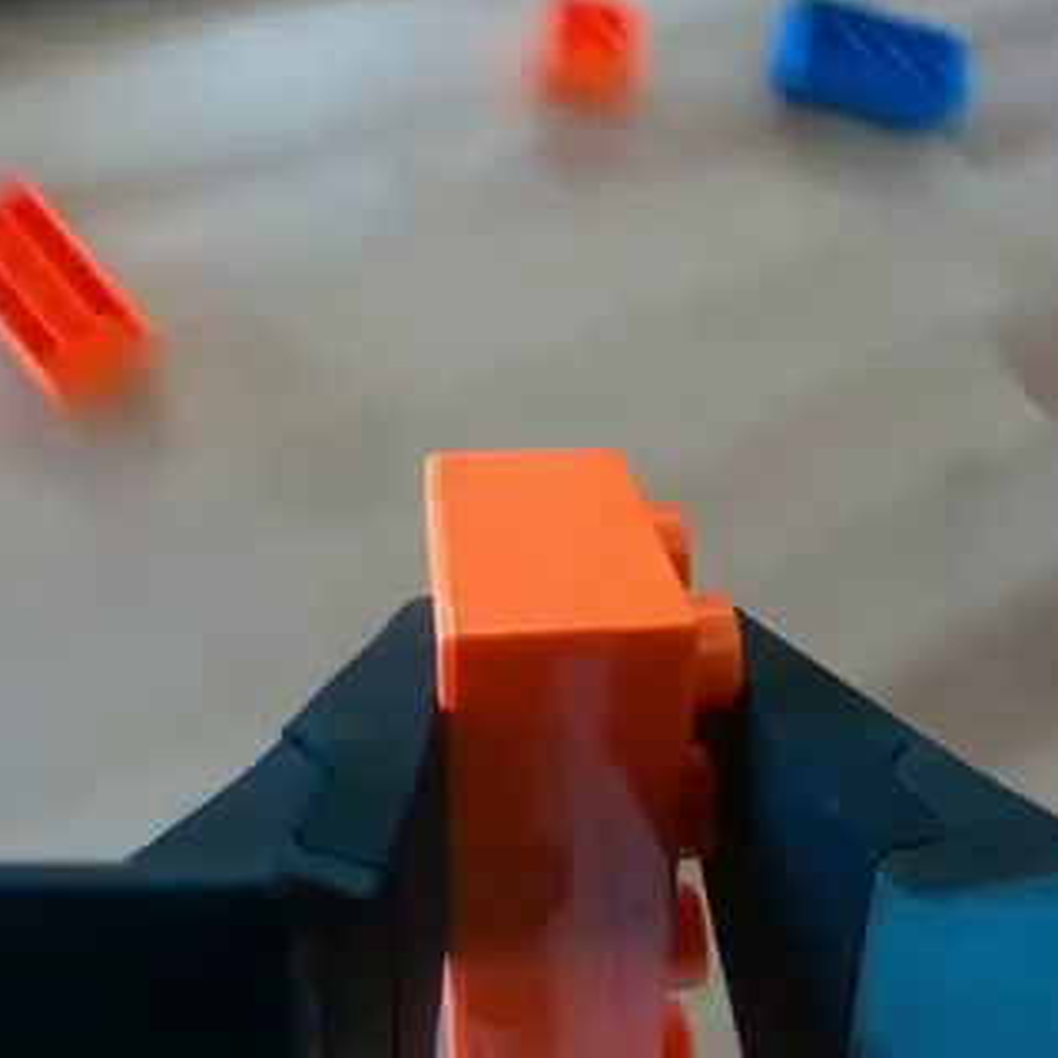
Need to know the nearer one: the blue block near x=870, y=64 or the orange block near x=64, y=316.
orange block
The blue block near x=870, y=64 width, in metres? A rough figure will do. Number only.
0.04
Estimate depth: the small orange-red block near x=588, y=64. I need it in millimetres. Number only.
360
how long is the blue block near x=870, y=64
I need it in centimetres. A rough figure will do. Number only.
7
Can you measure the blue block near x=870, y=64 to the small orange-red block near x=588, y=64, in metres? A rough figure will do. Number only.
0.10
